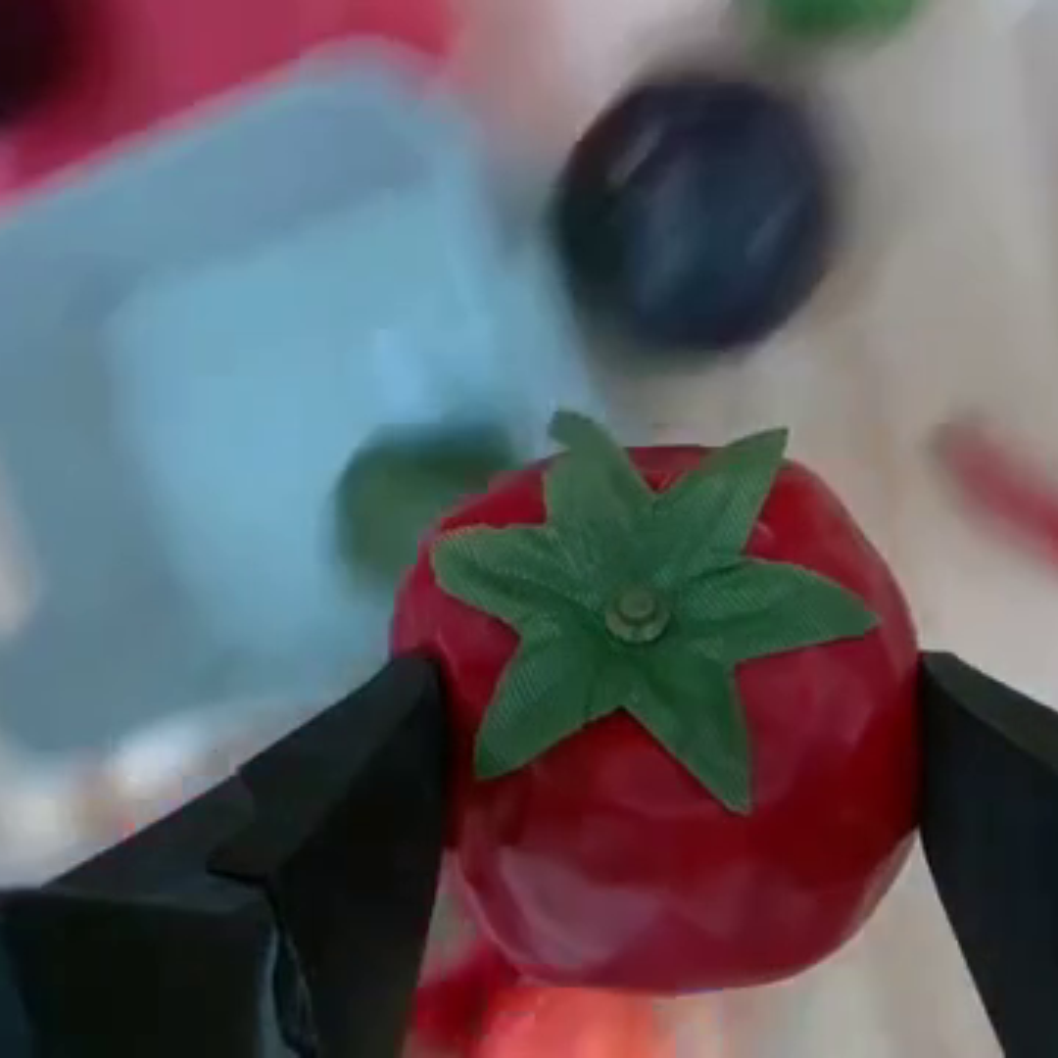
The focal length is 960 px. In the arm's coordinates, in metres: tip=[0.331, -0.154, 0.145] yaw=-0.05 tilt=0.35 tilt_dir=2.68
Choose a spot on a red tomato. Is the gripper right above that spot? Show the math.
Red tomato: at (653, 721)
Where the gripper would land: (679, 705)
Gap right in the picture ≈ 0.002 m
Gap up in the picture ≈ 0.005 m
Picture right, in the arm's axes = (cos(yaw), sin(yaw)) = (cos(-0.05), sin(-0.05)) = (0.999, -0.050)
Picture up, in the arm's axes = (-sin(yaw), cos(yaw)) = (0.050, 0.999)
Move = gap right × picture right + gap up × picture up = 0.002 × (0.999, -0.050) + 0.005 × (0.050, 0.999) = (0.002, 0.005) m
Goal = tip + move = (0.331, -0.154) + (0.002, 0.005) = (0.333, -0.149) m
Distance to move = √(0.002² + 0.005²) = 0.005 m
Lined up (within 0.02 m)? 0.005 < 0.02, so yes
